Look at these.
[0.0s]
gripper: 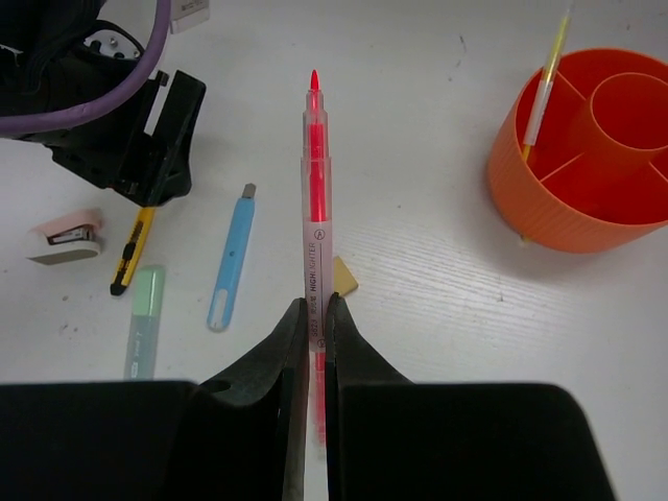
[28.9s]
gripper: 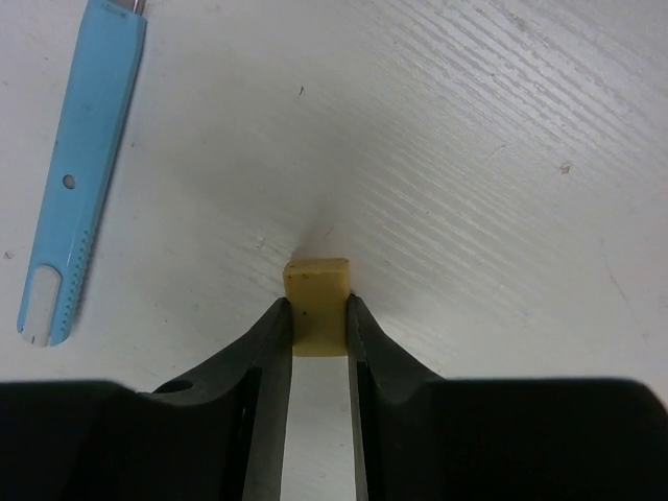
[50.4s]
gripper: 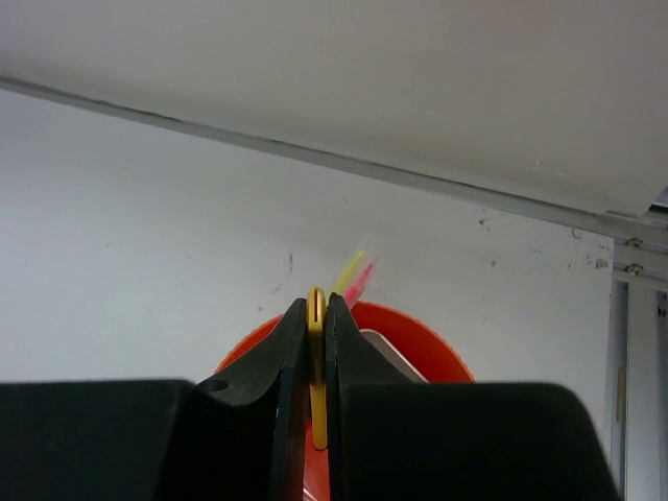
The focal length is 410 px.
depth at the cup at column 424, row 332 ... 228 mm
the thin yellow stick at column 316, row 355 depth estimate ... 119 mm
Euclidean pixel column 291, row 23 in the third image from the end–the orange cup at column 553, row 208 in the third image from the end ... 348 mm
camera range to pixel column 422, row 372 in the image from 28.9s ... 82 mm
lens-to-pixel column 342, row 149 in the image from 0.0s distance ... 410 mm
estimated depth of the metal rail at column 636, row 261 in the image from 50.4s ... 357 mm
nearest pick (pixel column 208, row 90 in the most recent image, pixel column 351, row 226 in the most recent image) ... pixel column 351, row 226 in the most recent image
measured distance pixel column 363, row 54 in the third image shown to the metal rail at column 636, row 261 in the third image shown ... 298 mm
